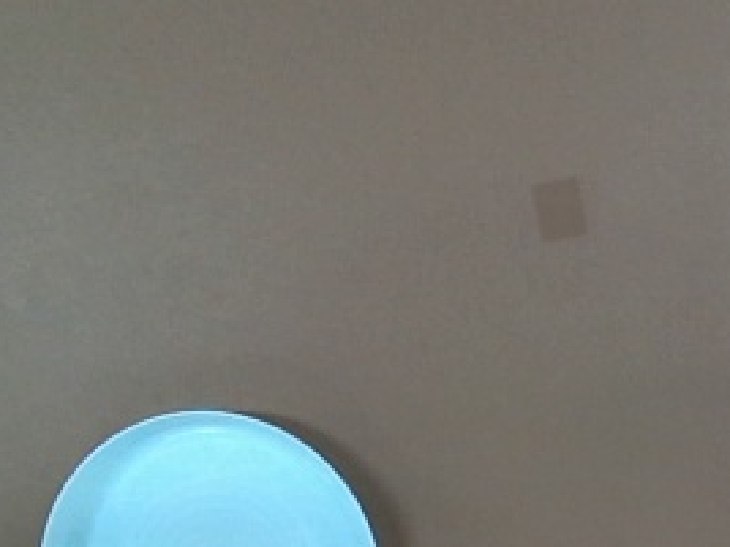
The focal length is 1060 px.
Give the depth of the point at (235,17) relative to the camera. In metres, please. No need to be exact. Leave out the unit. Answer: 0.59
Estimate how far from the lens the point at (194,66) is. In metres, please. No need to be exact. Leave out the unit. Answer: 0.59
What is the depth value of the point at (96,504) (metres)? No need to be exact. Leave out the unit. Answer: 0.59
Find the distance between the point at (467,151) and the camera. In metres, please. No need to be exact. Leave out the unit. Answer: 0.56
hey which is further back, the point at (668,436) or the point at (61,39) Answer: point at (61,39)
what depth is the point at (693,477) at
In metres, please. No need to be exact. Leave out the unit. Answer: 0.52
What is the distance between the point at (194,66) and the point at (693,477), measured point to point (metres)? No need to be exact. Leave out the unit. Answer: 0.34
